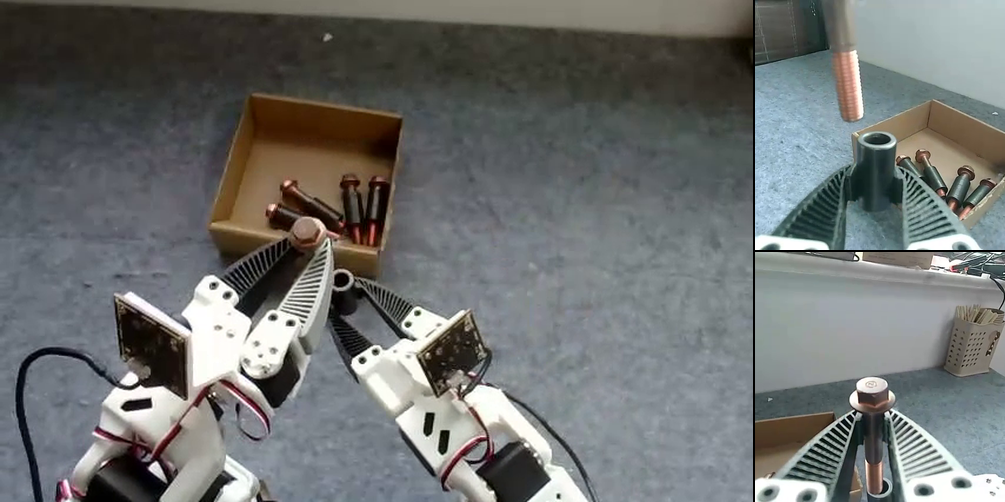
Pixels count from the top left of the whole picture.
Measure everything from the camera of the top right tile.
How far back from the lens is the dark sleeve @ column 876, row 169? 10.3 cm.
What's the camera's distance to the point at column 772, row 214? 25.0 cm.
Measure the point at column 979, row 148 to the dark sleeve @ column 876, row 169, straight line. 26.1 cm.
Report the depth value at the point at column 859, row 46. 66.2 cm.
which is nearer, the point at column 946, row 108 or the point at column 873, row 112 The point at column 946, row 108.
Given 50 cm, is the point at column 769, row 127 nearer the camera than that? Yes.
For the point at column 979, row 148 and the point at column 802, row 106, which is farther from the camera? The point at column 802, row 106.
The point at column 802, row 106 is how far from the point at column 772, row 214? 24.0 cm.
